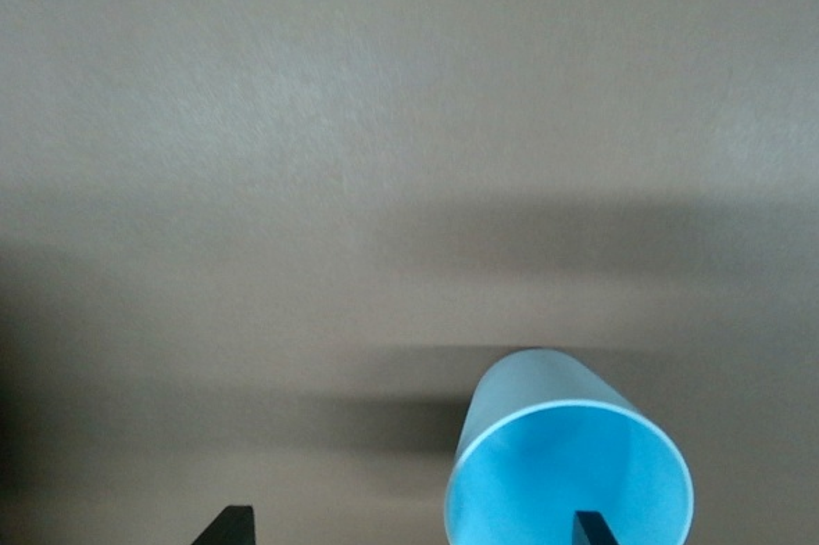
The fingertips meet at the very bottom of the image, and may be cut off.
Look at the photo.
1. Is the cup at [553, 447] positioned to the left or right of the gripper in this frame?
Right
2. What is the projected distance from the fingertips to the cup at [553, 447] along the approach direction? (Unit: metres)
0.085 m
